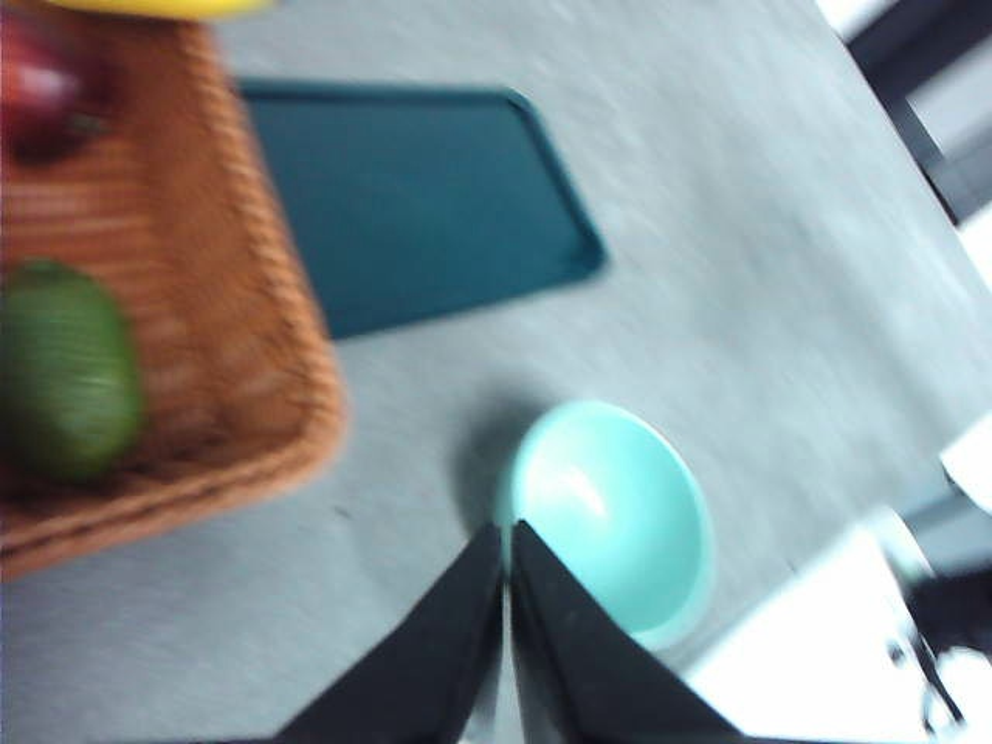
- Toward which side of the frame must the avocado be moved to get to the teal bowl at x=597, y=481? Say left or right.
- right
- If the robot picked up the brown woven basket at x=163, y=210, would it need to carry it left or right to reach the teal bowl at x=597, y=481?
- right
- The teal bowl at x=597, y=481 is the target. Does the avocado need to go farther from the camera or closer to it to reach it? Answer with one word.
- farther
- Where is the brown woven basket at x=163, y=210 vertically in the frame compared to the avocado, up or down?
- up
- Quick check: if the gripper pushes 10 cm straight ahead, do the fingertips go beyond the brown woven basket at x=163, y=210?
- no
